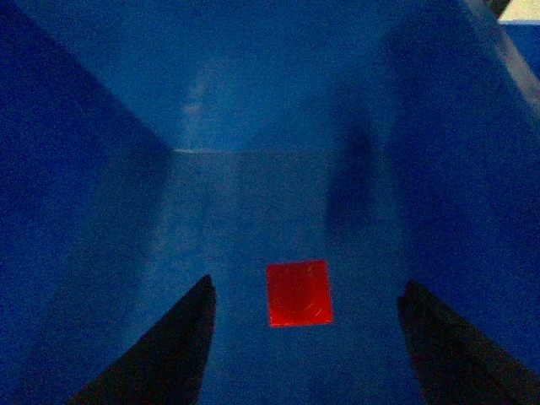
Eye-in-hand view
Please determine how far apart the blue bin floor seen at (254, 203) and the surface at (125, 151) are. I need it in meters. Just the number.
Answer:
0.160
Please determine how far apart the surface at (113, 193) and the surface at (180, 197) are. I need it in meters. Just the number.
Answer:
0.069
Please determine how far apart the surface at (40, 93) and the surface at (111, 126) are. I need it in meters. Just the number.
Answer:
0.072
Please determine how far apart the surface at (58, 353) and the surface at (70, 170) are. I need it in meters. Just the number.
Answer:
0.160
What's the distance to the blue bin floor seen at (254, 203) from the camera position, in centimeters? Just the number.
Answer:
33.0
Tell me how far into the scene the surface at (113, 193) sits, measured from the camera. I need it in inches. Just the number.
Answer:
13.4
